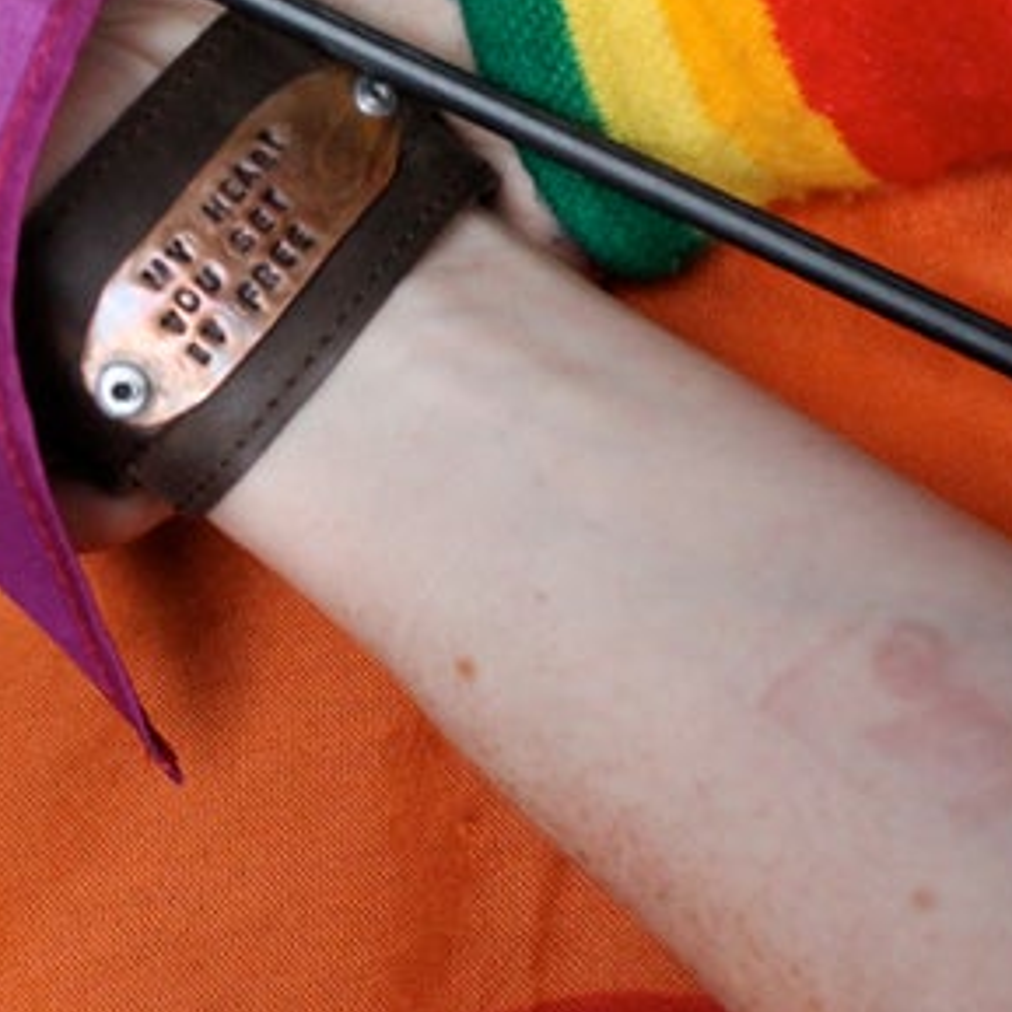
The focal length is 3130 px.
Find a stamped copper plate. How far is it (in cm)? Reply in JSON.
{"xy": [236, 250], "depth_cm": 39.1}
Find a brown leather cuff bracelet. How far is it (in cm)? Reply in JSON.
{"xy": [222, 257], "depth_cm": 39.1}
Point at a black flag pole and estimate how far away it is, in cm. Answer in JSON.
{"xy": [695, 201], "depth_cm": 37.2}
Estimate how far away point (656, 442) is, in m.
0.380
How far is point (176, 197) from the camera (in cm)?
39.1
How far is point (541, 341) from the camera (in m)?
0.397
